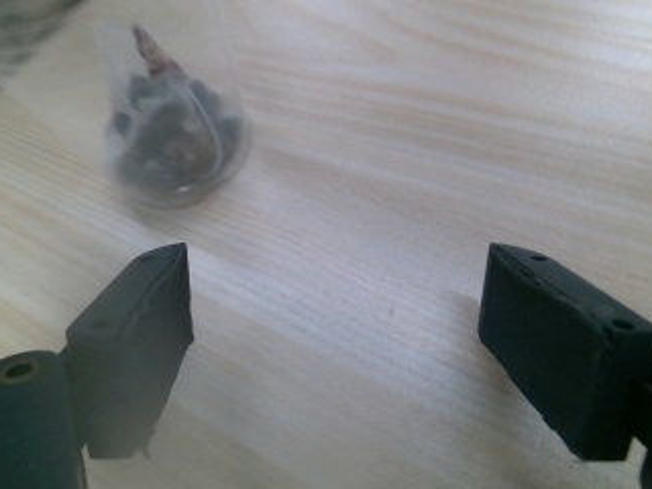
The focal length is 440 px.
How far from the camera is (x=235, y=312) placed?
12.3 cm

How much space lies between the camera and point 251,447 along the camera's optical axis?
0.11m

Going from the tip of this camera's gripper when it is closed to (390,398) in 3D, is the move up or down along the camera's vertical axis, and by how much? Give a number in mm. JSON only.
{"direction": "down", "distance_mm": 32}

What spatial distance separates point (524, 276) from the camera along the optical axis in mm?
82

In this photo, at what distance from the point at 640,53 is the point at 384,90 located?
0.08m

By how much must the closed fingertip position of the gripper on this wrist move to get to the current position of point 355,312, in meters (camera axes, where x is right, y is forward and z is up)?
(0.007, 0.008, -0.012)

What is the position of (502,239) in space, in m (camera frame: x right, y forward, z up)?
(0.049, 0.127, 0.001)

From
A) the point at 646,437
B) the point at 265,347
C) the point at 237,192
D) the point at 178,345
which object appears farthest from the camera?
the point at 237,192

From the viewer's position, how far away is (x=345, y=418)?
0.357 ft

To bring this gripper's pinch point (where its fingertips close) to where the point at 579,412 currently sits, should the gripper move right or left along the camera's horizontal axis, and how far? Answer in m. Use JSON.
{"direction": "right", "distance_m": 0.038}

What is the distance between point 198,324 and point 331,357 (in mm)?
38

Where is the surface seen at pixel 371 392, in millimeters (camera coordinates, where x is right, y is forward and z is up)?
(11, 111, -37)

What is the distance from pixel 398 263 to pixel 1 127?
0.524 ft

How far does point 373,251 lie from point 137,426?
0.257 feet

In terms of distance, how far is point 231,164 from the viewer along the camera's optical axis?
0.14m

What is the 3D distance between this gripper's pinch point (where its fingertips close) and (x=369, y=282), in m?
0.02

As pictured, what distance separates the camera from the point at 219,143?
0.434 ft

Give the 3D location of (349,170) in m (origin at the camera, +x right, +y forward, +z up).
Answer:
(0.007, 0.141, 0.023)

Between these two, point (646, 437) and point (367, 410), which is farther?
point (367, 410)

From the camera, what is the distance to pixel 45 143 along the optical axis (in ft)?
0.52

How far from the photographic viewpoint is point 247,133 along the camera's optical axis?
147 millimetres

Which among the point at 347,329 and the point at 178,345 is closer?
the point at 178,345

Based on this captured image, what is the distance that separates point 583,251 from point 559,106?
0.05m

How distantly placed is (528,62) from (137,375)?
6.09 inches

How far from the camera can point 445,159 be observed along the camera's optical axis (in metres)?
0.14

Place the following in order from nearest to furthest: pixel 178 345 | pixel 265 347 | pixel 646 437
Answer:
pixel 646 437 < pixel 178 345 < pixel 265 347

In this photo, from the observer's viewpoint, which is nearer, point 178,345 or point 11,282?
point 178,345
